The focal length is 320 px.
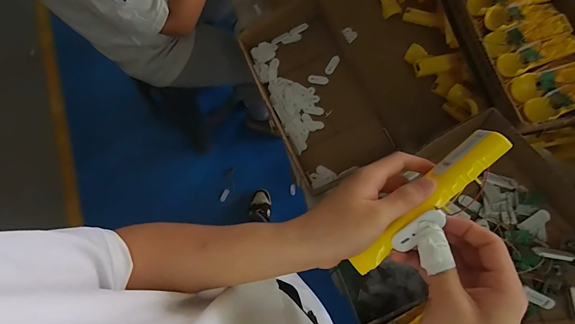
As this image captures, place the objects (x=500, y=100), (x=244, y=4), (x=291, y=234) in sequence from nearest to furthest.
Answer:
1. (x=291, y=234)
2. (x=500, y=100)
3. (x=244, y=4)

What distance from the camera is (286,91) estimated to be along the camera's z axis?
2.483 ft

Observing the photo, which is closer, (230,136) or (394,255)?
(394,255)

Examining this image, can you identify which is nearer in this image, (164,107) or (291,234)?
(291,234)

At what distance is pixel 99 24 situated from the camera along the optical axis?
0.814 meters

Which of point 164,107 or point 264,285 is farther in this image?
point 164,107

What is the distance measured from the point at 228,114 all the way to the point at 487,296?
137.6cm

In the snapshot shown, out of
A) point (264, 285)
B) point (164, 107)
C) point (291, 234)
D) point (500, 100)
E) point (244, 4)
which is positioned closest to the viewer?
point (291, 234)

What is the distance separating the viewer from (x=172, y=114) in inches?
58.80

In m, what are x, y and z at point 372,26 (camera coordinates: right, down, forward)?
(0.222, -0.353, 0.824)

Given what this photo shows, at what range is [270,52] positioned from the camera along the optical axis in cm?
79.8

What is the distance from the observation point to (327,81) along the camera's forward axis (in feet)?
2.492

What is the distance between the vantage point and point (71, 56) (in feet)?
4.961

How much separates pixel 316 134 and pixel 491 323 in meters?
0.546

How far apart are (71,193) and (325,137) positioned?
4.265 feet

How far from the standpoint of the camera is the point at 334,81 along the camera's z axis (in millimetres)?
764

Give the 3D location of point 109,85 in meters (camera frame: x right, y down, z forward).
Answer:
(-0.811, -0.349, 1.437)

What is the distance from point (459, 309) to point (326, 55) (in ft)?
2.227

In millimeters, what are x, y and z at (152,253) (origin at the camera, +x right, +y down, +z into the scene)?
(-129, 88, 302)

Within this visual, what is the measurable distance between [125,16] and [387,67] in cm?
62.6

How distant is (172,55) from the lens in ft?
3.270

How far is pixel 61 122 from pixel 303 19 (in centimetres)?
142.3

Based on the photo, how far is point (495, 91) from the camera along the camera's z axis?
59.3 centimetres
